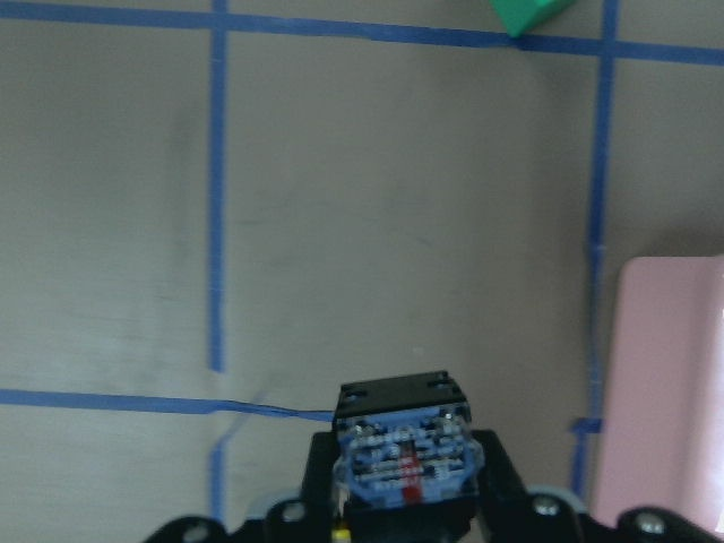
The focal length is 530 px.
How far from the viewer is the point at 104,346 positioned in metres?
0.333

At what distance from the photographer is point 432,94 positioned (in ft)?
1.053

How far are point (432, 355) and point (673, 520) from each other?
0.235 metres

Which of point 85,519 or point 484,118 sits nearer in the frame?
point 484,118

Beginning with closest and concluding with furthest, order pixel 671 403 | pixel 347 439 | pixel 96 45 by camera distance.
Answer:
pixel 347 439 → pixel 96 45 → pixel 671 403

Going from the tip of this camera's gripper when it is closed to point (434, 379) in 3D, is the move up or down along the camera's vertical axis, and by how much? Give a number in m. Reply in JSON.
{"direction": "up", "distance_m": 0.026}

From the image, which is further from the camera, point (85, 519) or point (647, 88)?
point (85, 519)

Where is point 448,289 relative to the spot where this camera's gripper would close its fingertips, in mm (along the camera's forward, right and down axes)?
(173, 42, -48)

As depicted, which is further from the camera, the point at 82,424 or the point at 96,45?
the point at 82,424

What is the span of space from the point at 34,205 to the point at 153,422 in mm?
155

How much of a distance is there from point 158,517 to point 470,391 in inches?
8.68

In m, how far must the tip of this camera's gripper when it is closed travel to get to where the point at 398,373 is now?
0.178

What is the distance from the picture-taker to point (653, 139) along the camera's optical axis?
0.326 meters

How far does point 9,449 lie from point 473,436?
33.0 centimetres

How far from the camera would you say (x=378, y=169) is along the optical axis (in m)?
0.325

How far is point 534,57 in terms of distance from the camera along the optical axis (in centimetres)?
32.0

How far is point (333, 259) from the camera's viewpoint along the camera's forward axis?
0.330m

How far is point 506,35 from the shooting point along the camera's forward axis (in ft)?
1.044

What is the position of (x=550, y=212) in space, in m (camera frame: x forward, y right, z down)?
(0.329, 0.117, -0.038)

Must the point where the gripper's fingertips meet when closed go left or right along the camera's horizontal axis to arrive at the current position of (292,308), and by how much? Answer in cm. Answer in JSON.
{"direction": "left", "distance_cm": 5.7}

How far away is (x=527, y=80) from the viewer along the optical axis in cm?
32.1

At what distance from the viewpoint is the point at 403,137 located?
1.061 ft

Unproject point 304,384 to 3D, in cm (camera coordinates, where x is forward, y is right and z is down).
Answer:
(33.8, -3.8, 7.1)

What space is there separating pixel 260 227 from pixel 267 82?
3.48 inches

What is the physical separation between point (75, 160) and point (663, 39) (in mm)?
368

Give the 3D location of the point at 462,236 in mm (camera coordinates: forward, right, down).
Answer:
(330, 62, -23)

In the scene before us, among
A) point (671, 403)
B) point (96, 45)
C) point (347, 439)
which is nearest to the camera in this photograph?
point (347, 439)
